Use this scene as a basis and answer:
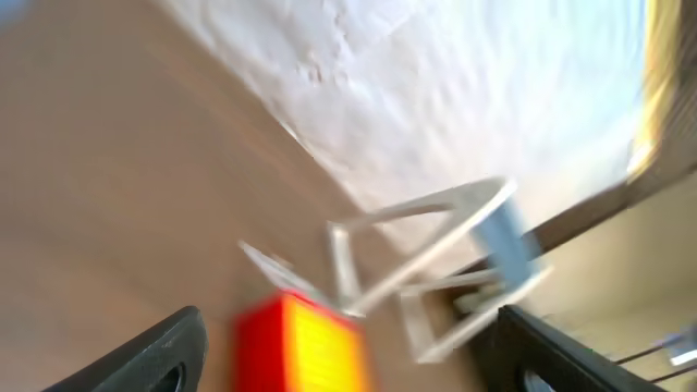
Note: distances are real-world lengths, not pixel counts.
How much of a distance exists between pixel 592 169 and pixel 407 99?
1.997 ft

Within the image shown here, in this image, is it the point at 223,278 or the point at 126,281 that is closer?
the point at 126,281

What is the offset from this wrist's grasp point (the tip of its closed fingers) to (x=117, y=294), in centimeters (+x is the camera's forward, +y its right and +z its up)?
(13.5, -14.8, -2.9)

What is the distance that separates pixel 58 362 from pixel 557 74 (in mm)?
840

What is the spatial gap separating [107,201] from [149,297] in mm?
77

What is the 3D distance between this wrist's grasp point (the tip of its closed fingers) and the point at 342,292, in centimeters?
41.9

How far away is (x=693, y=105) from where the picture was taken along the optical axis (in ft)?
2.70

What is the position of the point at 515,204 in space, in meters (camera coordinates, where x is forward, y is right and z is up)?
(0.961, 0.479, -0.019)

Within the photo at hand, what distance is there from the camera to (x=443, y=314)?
1072 millimetres

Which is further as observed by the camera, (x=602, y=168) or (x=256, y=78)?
(x=602, y=168)

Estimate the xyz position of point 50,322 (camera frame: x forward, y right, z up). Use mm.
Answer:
(192, -159, -69)

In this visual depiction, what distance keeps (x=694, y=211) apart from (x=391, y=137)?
116.0 cm

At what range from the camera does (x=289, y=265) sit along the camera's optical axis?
43.8 centimetres

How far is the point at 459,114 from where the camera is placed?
0.71 meters

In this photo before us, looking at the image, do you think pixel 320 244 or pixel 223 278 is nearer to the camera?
pixel 223 278

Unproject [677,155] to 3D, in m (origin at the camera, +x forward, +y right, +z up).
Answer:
(0.942, 0.908, 0.113)

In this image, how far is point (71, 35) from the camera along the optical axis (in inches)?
11.99

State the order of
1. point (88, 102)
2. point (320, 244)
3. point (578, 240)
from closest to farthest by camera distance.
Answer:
point (88, 102)
point (320, 244)
point (578, 240)

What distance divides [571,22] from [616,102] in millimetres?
273

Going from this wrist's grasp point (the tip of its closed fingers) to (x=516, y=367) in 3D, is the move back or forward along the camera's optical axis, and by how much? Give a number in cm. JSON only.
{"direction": "back", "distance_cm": 1.9}

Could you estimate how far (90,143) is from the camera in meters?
0.27

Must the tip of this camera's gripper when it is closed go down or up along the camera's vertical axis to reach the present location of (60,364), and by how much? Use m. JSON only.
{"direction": "down", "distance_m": 0.053}

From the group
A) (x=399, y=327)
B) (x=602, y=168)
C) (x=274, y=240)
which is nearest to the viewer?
(x=274, y=240)

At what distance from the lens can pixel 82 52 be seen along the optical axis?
305 millimetres

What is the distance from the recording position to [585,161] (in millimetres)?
896

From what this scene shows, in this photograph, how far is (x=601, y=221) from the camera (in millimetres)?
1093
